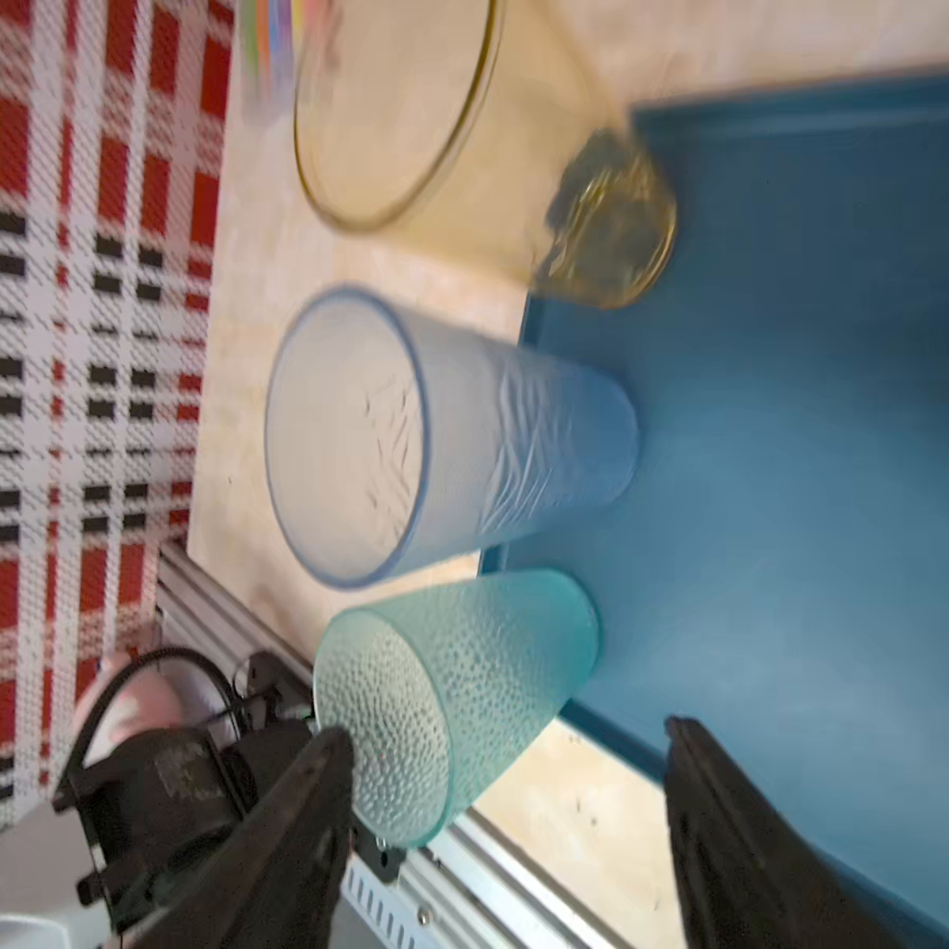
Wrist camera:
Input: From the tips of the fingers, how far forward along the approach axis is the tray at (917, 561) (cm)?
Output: Approx. 9.4cm.
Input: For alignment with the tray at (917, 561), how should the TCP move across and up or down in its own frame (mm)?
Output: Move the gripper 146mm to the right and 24mm down.
